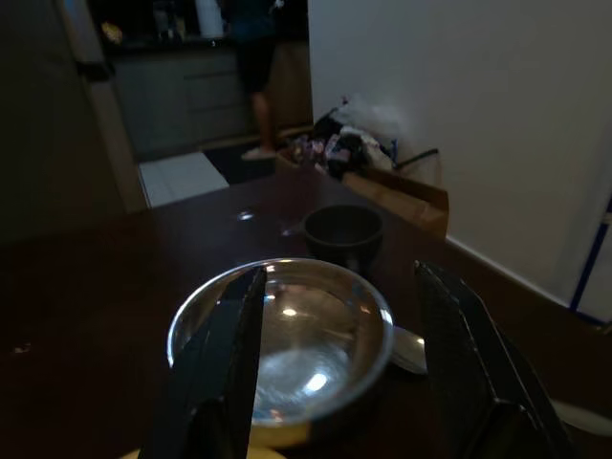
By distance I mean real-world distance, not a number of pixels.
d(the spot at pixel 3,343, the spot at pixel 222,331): 43.1 centimeters.
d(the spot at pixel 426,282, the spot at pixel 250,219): 50.5 centimeters.
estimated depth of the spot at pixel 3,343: 38.4 centimeters.
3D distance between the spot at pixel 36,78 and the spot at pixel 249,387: 101.6 centimeters.
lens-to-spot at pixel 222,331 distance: 7.7 centimeters.
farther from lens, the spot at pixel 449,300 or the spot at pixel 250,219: The spot at pixel 250,219.
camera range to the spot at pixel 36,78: 83.3 centimeters.
